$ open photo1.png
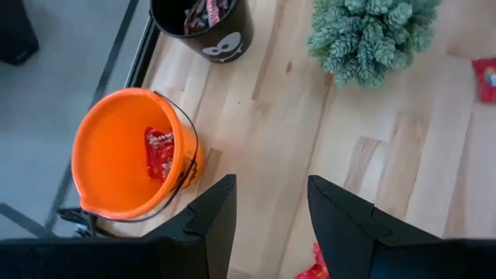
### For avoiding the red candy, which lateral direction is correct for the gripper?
right

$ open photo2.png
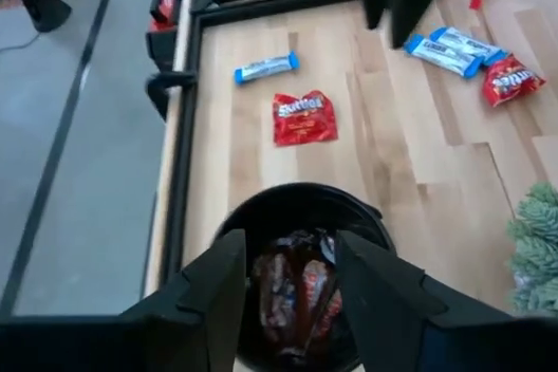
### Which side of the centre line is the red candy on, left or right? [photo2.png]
right

